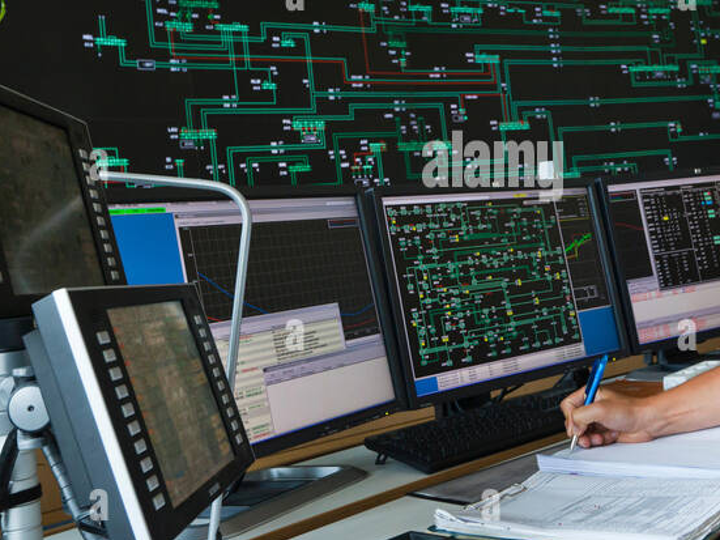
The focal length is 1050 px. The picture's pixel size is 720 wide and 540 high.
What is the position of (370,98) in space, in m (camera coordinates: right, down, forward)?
(0.04, -0.52, 3.19)

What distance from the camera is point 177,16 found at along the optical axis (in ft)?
9.35

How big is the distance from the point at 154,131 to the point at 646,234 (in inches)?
53.4

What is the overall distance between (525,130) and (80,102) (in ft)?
4.94

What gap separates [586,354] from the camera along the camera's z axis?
1928 mm

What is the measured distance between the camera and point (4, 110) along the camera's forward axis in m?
1.05

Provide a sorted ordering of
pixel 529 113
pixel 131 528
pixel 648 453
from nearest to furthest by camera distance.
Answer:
pixel 131 528 < pixel 648 453 < pixel 529 113

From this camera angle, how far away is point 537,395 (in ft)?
6.11

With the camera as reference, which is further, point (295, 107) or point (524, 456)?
point (295, 107)

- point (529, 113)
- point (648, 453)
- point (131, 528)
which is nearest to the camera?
point (131, 528)

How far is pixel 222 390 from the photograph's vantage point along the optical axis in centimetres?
113

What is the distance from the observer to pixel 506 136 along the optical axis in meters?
3.47

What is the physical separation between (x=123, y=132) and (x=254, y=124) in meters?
0.38

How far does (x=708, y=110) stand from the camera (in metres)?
3.87

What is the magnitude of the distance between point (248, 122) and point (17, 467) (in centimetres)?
194

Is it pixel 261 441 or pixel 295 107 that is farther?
pixel 295 107

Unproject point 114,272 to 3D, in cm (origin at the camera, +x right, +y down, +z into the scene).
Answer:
(-27, 0, 123)

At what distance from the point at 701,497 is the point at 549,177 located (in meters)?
0.90

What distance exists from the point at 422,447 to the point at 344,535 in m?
0.32

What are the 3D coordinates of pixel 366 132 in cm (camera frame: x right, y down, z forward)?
(2, -42, 318)

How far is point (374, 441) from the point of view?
1.70m

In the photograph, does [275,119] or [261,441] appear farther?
[275,119]

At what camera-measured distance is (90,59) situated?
2.70 metres
